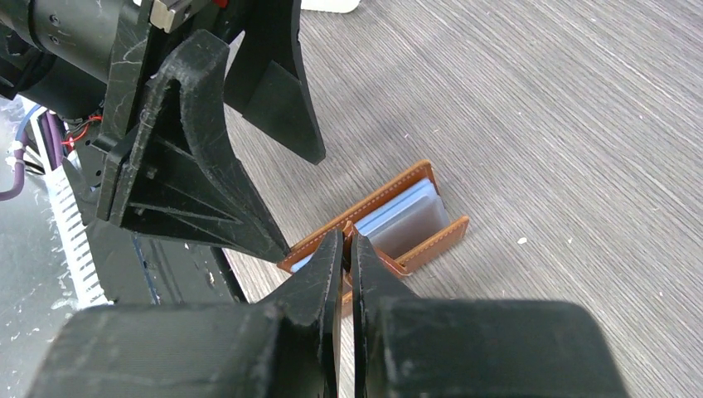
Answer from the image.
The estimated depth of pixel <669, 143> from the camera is 23.8 cm.
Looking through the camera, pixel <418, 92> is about 29.1 cm away.
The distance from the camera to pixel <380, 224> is 19.8 cm.
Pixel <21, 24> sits 13.3 cm from the camera.
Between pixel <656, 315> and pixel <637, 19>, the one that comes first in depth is pixel <656, 315>.
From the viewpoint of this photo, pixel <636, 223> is 22.9 cm away.
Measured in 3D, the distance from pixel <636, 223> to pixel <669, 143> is 6.1 cm.
